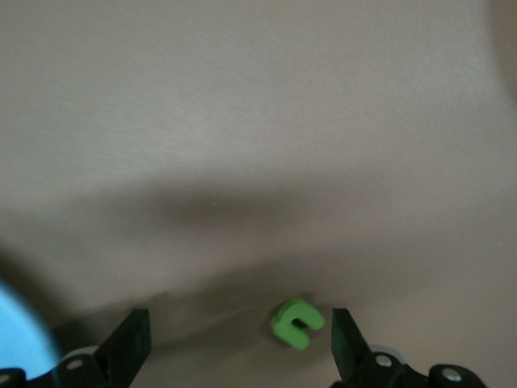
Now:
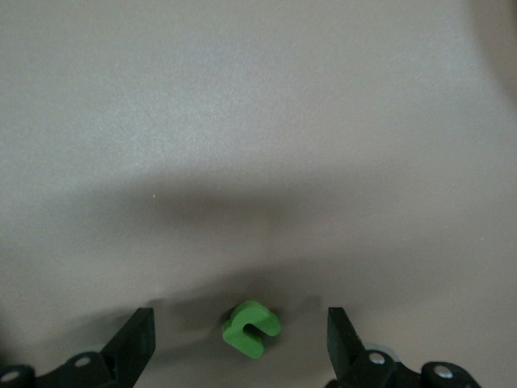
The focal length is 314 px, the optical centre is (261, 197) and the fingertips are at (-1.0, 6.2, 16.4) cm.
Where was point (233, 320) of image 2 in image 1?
[283, 315]
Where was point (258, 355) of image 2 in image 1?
[305, 346]
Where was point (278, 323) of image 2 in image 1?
[321, 318]
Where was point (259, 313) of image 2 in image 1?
[305, 309]
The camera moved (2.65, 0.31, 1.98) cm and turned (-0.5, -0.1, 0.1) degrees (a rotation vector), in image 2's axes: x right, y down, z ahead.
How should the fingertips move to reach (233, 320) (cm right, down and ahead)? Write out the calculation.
Match in image 1: (283, 315)
Lens distortion: small
With the camera's turn undone = (283, 315) rotated by (0.5, 0.1, -0.1) degrees = (284, 312)
Parallax in x = 284 - 233 = 51 px
Pixels from centre = 284 - 261 = 23 px
Depth = (focal length * move right - pixels from centre * move ahead) / parallax = (314 * 2.65 - 23 * 1.98) / 51 = (832.1 - 45.54) / 51 = 786.56 / 51 = 15.4 cm
Right of the camera = (x - centre x) * depth / focal length = (233 - 261) * 15.4 / 314 = -1.4 cm
Down from the camera = (y - centre y) * depth / focal length = (320 - 197) * 15.4 / 314 = 6.0 cm
Offset = (right, down, depth) - fingertips = (-1.4, 6.0, 15.4) - (-1.0, 6.2, 16.4) = (-0.4, -0.2, -1.0) cm
Between the fingers? yes
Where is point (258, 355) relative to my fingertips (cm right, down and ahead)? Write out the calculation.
Match in image 1: (305, 346)
Lens distortion: small
With the camera's turn undone = (305, 346) rotated by (0.5, 0.1, -0.1) degrees = (306, 343)
Parallax in x = 306 - 258 = 48 px
Pixels from centre = 306 - 261 = 45 px
Depth = (focal length * move right - pixels from centre * move ahead) / parallax = (314 * 2.65 - 45 * 1.98) / 48 = (832.1 - 89.1) / 48 = 743 / 48 = 15.5 cm
Right of the camera = (x - centre x) * depth / focal length = (258 - 261) * 15.5 / 314 = -0.1 cm
Down from the camera = (y - centre y) * depth / focal length = (355 - 197) * 15.5 / 314 = 7.8 cm
Offset = (right, down, depth) - fingertips = (-0.1, 7.8, 15.5) - (-1.0, 6.2, 16.4) = (0.9, 1.6, -0.9) cm
Between the fingers? maybe
